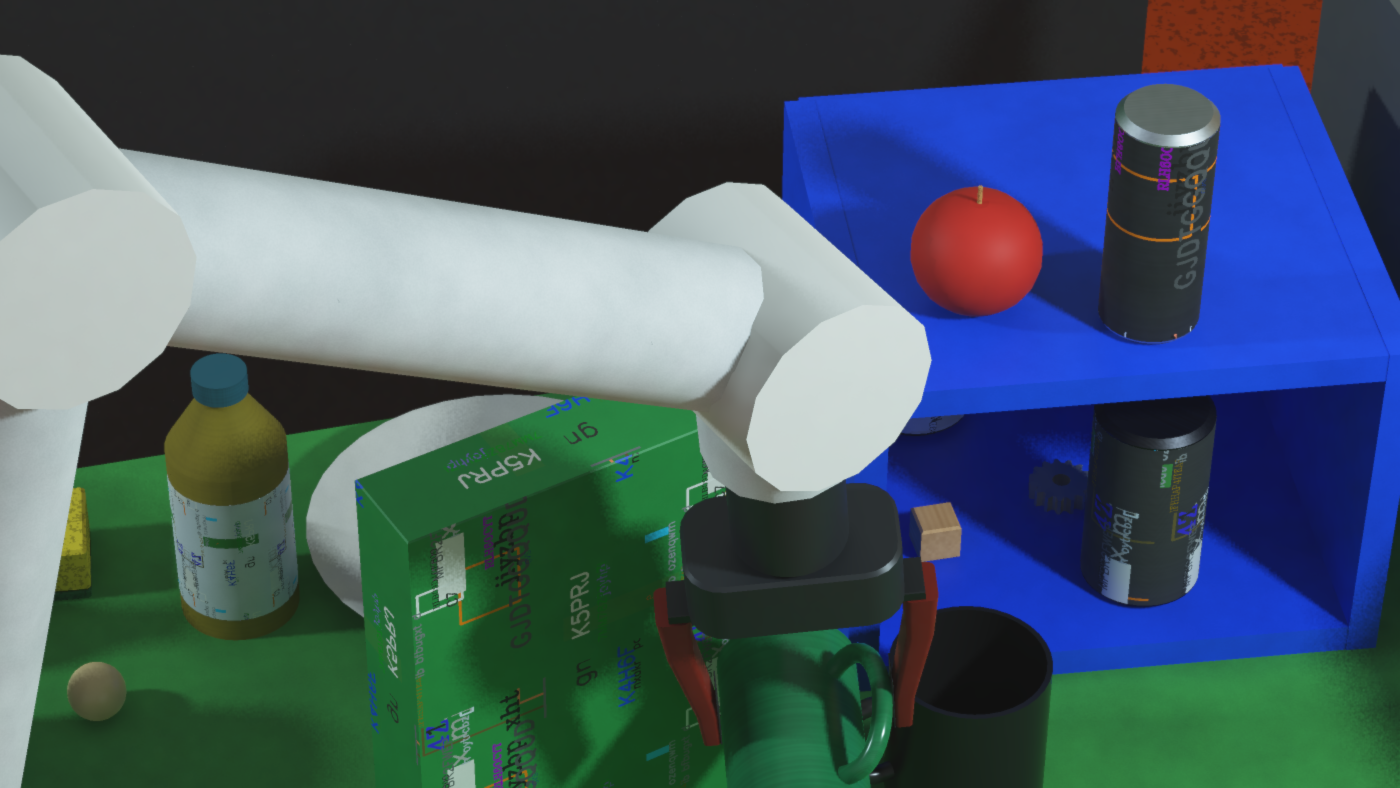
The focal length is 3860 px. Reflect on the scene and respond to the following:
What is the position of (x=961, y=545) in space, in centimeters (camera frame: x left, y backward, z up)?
(-14.8, -217.9, -8.6)

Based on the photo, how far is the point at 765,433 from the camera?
1637 mm

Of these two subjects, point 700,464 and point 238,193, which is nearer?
point 238,193

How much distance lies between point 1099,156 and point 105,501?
60.4cm

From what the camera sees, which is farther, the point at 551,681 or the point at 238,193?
the point at 551,681

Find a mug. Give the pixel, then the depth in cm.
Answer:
(801, 711), 189.1 cm

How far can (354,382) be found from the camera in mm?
2690

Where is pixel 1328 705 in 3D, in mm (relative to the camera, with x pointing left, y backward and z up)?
(-343, -2105, -170)

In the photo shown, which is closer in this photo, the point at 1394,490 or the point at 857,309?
the point at 857,309

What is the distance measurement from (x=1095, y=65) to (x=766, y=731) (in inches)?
36.16

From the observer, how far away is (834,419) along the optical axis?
1.658 m

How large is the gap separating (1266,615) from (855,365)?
56.4 centimetres

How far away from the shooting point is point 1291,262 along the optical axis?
206.8 centimetres

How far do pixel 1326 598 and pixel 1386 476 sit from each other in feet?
0.369

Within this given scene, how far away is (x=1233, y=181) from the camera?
2.124 meters

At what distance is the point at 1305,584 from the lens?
2.155 meters

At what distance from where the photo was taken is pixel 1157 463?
2.068m

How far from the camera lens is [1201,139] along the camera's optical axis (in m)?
1.931
